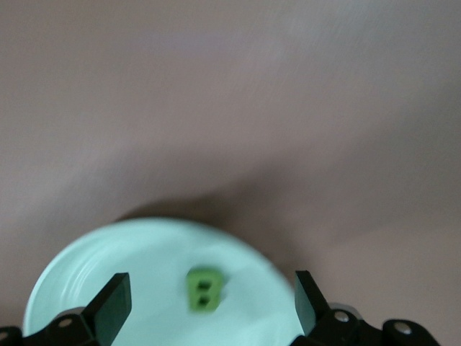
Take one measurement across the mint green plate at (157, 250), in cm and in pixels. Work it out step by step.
Real size ≈ 16.7 cm
Opposite edges: (37, 282), (286, 282)
Size in pixels = 286 - 37 = 249 px
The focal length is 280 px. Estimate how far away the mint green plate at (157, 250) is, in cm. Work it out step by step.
Distance from the camera = focal length · real size / size in pixels = 280 · 16.7 / 249 = 18.8 cm
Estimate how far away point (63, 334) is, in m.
0.096
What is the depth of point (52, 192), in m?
0.202
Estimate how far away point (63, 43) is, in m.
0.179
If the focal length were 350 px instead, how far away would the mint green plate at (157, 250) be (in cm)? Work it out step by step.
Distance from the camera = focal length · real size / size in pixels = 350 · 16.7 / 249 = 23.5 cm
